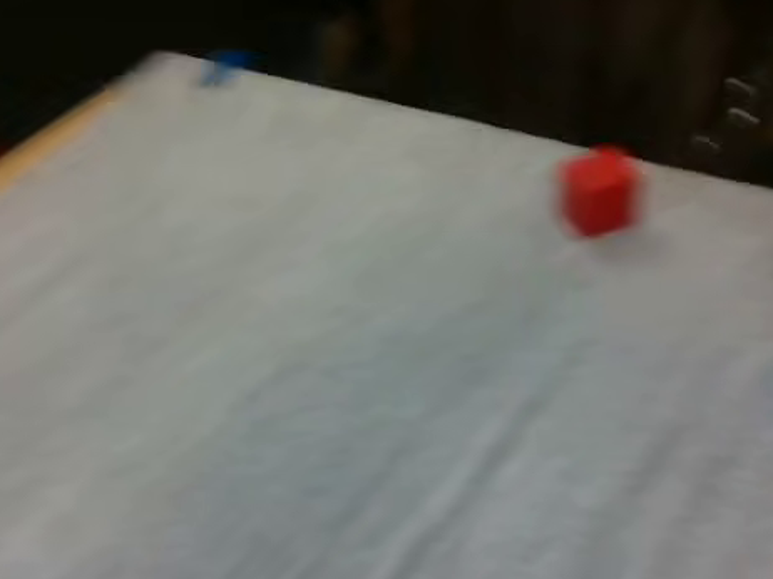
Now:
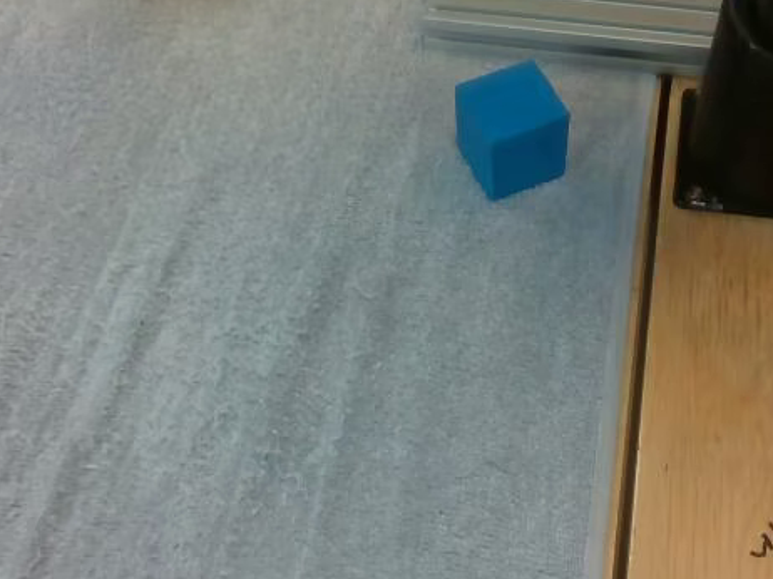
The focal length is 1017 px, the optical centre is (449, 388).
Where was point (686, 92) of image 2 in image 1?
out of view
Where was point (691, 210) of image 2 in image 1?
out of view
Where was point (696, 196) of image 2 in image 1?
out of view
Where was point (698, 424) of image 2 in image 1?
out of view
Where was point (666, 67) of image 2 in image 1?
out of view
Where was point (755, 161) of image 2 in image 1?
out of view
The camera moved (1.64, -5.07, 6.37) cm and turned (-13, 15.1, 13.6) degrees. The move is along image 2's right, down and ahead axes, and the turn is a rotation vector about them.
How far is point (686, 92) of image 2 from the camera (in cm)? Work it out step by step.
Match in image 1: out of view, so can't triangulate
Depth by eye ≈ 52.2 cm
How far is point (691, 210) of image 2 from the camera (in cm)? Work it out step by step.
Match in image 1: out of view, so can't triangulate
Depth by eye ≈ 48.6 cm
